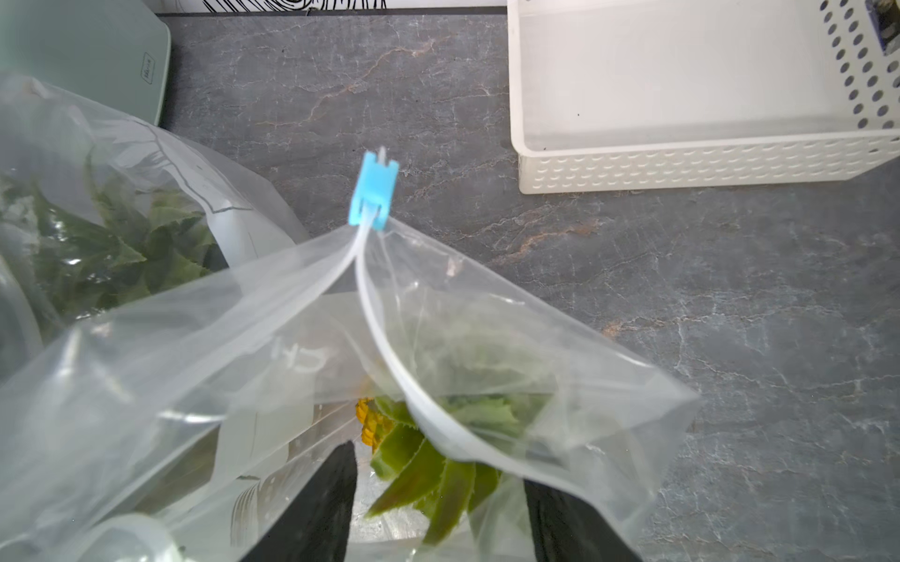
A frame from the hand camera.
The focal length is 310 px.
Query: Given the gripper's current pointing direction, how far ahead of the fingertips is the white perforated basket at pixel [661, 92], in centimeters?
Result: 33.6 cm
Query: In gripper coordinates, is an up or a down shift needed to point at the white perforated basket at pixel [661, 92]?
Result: Up
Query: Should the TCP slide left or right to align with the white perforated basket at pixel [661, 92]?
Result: Right
